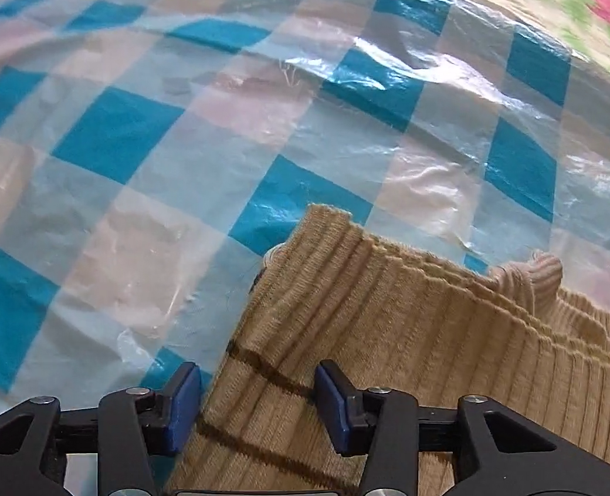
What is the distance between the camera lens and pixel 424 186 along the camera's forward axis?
0.23 metres

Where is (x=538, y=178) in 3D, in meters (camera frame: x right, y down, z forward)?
(0.150, -0.045, 0.249)

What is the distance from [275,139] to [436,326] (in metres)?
0.13

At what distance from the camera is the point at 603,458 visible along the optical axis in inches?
5.88

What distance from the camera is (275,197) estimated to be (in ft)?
0.67

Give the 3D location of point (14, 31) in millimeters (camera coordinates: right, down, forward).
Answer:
(-226, -178, 261)

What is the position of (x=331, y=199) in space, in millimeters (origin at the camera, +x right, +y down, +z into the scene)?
(13, -24, 212)

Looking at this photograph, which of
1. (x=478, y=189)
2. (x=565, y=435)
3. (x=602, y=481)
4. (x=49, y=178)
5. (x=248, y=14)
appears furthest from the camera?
(x=248, y=14)

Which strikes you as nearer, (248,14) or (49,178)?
(49,178)

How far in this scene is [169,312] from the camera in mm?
174

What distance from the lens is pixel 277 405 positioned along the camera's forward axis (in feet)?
0.41

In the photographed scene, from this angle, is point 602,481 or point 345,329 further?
point 345,329

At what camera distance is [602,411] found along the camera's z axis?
16.6 centimetres

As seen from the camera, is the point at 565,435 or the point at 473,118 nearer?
the point at 565,435

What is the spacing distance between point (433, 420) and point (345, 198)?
5.63 inches

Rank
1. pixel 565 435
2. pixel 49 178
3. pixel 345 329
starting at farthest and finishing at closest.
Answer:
1. pixel 49 178
2. pixel 565 435
3. pixel 345 329

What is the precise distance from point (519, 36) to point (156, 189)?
1.003 feet

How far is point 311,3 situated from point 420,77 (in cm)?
10.4

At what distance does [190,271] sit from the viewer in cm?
18.3

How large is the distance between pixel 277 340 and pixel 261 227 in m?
0.08

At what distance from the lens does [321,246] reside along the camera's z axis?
0.475 feet

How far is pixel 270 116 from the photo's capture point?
227 millimetres

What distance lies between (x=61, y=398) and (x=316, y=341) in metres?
0.11
